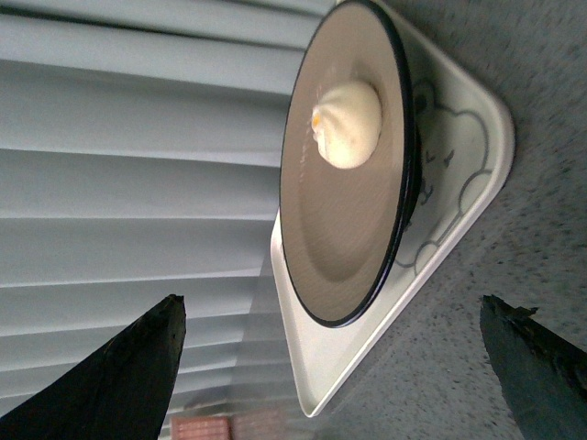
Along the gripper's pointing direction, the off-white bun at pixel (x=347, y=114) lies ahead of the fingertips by 0.152 meters.
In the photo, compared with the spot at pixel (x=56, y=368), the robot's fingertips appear higher.
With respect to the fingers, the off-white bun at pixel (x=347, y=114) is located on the right.
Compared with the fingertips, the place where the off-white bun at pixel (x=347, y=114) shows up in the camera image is higher.
